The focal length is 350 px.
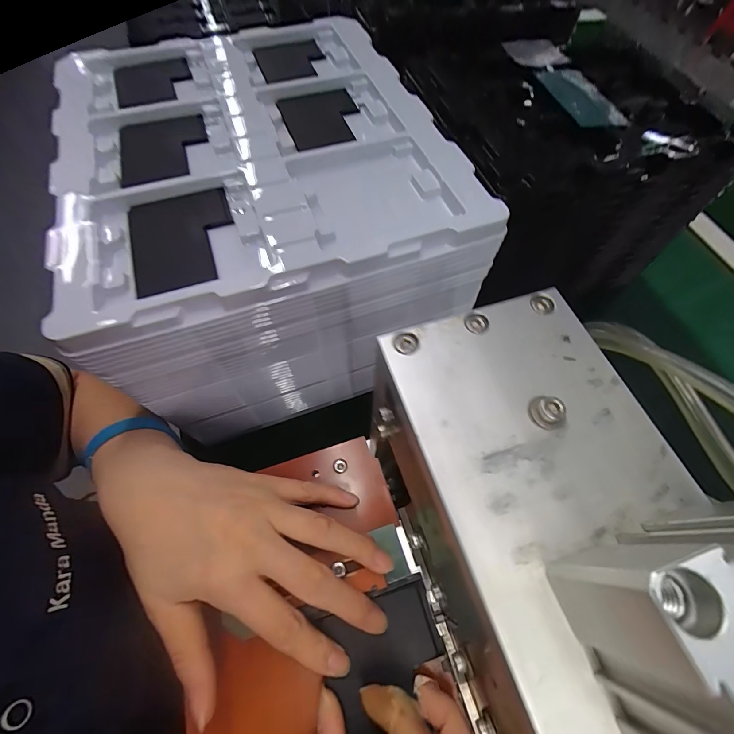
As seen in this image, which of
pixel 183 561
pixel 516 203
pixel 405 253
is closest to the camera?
pixel 183 561

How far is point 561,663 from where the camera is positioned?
90mm

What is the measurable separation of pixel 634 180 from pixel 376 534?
1.145ft

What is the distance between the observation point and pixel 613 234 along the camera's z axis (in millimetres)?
348

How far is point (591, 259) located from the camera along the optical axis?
0.377 meters

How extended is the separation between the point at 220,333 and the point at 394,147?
7.34 inches

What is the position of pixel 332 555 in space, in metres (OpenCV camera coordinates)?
(-0.020, 0.109, 0.201)

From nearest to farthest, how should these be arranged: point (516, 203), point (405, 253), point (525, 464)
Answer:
1. point (525, 464)
2. point (405, 253)
3. point (516, 203)

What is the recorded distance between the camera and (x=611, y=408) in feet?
0.395

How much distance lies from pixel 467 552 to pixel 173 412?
257mm

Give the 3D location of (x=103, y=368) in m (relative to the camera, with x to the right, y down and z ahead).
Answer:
(-0.157, 0.001, 0.211)

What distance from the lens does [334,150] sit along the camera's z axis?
0.855 ft

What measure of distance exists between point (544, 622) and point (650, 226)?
41.9 centimetres

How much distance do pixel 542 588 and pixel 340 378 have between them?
25.4cm

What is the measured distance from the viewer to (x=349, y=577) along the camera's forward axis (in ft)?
0.656

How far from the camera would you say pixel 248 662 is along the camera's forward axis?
0.652 ft

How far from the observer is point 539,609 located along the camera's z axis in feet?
0.311

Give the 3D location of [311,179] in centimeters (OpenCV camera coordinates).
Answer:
(-4.1, -13.9, 26.1)

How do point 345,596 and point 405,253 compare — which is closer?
point 345,596

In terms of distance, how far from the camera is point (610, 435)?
11.6 cm

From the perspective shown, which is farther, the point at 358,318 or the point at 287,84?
the point at 287,84

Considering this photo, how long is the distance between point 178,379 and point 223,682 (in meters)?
0.181
